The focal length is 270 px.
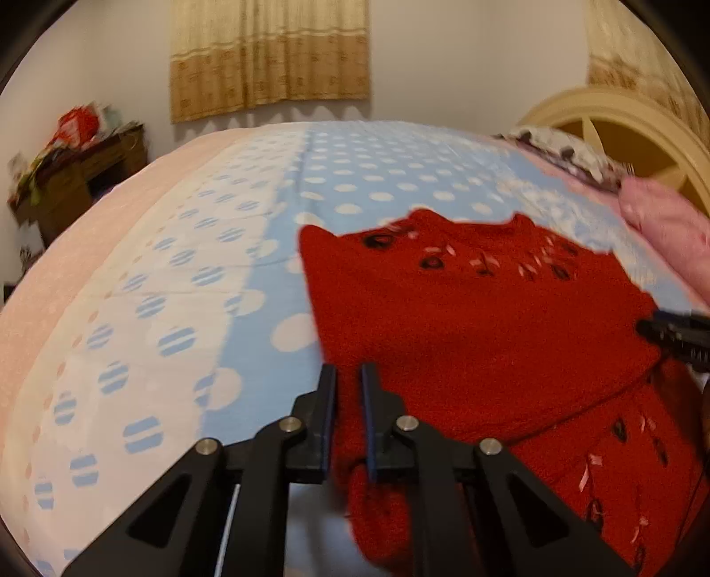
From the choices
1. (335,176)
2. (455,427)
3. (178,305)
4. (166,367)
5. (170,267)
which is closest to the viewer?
(455,427)

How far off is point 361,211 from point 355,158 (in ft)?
0.806

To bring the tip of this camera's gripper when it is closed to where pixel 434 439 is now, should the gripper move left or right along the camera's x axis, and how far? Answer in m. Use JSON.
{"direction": "right", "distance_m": 0.026}

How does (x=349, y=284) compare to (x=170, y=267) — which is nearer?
(x=349, y=284)

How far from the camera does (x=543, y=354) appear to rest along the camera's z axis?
5.33 inches

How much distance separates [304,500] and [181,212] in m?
0.371

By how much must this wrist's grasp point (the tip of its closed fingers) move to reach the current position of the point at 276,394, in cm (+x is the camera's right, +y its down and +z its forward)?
(-3.8, 1.5, 0.6)

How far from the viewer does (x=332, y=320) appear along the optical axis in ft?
0.479

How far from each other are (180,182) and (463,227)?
1.636 feet

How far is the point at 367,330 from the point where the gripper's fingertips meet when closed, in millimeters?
25

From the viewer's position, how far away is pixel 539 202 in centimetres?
37.3

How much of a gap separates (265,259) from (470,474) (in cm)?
21.5

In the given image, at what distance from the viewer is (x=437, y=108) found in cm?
163.0

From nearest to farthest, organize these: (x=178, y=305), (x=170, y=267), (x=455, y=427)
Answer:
(x=455, y=427), (x=178, y=305), (x=170, y=267)

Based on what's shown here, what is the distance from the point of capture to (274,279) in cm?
20.7

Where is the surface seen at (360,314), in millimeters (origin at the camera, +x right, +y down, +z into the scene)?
(7, 7, 149)

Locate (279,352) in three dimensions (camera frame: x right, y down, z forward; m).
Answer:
(-0.040, 0.029, 0.157)

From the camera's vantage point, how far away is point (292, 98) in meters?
1.497

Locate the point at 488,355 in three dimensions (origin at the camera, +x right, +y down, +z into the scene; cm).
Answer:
(8.0, 3.0, 13.7)

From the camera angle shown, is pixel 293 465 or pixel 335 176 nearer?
pixel 293 465

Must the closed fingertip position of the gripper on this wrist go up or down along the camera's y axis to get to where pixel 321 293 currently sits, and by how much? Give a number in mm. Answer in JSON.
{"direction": "up", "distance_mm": 40}

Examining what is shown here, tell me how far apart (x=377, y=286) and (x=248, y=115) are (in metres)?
2.120

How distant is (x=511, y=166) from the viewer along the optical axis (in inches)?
21.33

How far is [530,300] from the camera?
0.570ft

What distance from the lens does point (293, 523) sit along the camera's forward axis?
0.287 ft

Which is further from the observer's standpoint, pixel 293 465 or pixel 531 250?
pixel 531 250

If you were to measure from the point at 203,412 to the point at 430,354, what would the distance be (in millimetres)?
127
